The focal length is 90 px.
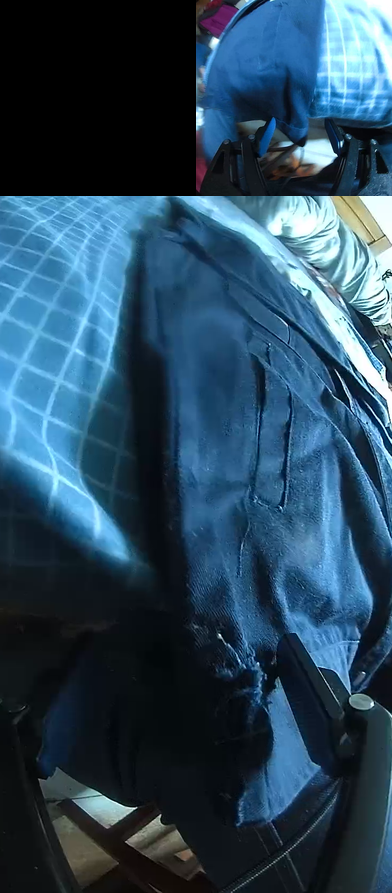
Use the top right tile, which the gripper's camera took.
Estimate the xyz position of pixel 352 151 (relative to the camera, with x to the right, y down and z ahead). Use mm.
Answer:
(41, 39, 49)

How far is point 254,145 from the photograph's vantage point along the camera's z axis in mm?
64

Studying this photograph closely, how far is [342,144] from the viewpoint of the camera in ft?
0.202

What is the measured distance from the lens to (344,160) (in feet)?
0.150

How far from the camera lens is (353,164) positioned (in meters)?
0.038

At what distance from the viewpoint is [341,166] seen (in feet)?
0.144

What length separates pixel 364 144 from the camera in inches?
2.26

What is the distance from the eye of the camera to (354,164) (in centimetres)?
3.8

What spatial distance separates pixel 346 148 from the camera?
0.181 feet

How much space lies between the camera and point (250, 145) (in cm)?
6.2
